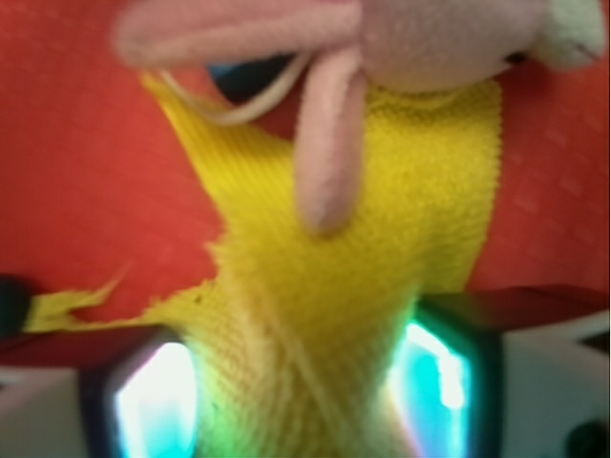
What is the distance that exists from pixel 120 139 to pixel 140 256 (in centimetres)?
3.0

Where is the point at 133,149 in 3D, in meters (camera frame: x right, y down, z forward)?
(-0.040, -0.021, 0.078)

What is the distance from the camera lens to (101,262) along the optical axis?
0.260 feet

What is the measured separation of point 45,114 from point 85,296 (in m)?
0.050

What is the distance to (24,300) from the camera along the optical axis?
0.246 feet

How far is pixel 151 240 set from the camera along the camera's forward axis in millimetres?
78

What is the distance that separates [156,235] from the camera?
0.257ft

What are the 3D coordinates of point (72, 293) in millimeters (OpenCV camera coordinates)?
(-57, 16, 79)

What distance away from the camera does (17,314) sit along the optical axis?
73 mm

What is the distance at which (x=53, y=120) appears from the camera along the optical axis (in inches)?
3.10

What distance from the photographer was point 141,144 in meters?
0.077

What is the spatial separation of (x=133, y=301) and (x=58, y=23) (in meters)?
0.078

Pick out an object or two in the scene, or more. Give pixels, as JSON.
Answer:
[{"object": "cloth", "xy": [362, 286]}, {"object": "pink plush toy", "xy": [420, 39]}]

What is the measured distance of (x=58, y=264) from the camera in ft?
0.261

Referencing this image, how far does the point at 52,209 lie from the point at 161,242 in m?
0.032
